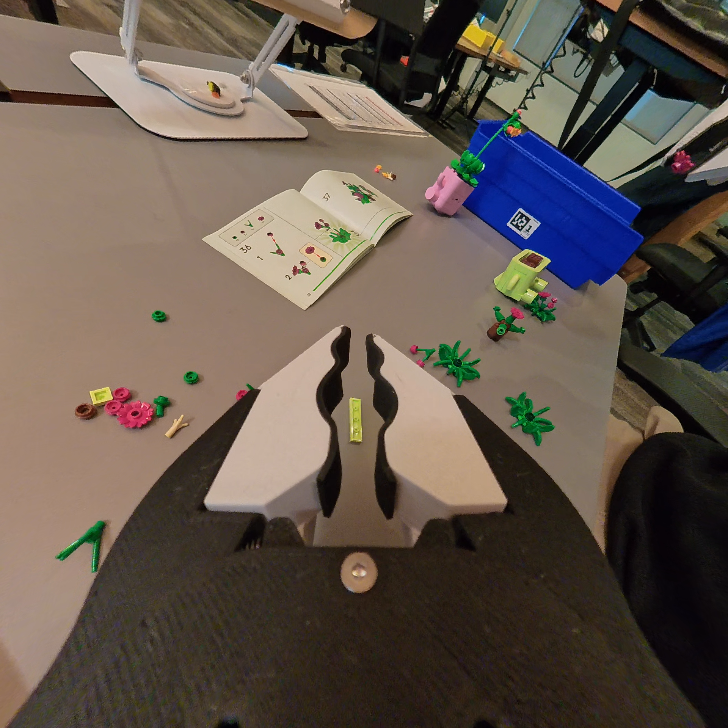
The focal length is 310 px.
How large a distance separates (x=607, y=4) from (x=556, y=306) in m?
1.550

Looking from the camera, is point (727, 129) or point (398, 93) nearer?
point (727, 129)

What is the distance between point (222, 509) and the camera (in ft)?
0.208

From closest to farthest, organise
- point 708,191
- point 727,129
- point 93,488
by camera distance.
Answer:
point 93,488 < point 727,129 < point 708,191

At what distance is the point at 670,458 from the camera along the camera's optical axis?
29.3 cm

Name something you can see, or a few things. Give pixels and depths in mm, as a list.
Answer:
- single open booklet (307, 236): 287 mm
- grey table (98, 236): 216 mm

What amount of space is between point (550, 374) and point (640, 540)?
156mm

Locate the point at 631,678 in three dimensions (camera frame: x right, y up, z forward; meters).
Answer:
(0.037, -0.043, 0.042)

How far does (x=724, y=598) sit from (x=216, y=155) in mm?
553

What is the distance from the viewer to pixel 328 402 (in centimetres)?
9.1

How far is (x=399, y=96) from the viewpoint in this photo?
1844 mm

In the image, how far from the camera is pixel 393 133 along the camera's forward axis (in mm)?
596

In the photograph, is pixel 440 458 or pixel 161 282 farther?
pixel 161 282

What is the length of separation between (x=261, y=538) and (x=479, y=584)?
0.134 feet

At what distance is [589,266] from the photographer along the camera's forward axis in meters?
0.457

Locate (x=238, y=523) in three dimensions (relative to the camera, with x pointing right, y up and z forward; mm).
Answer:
(-25, -32, 61)

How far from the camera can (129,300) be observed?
19.7 cm

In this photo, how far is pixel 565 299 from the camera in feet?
1.494
